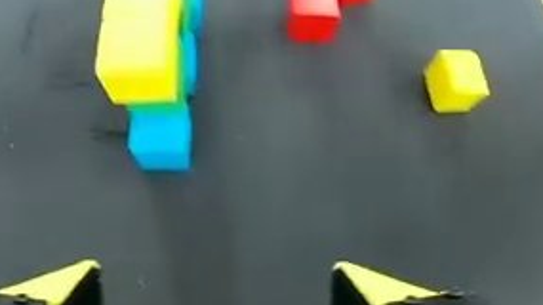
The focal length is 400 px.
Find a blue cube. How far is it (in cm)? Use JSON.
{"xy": [160, 128], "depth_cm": 21.3}
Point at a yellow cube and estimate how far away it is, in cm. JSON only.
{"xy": [140, 44], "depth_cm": 16.5}
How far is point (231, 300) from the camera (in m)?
0.206
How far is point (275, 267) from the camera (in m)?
0.212
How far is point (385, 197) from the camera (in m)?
0.225
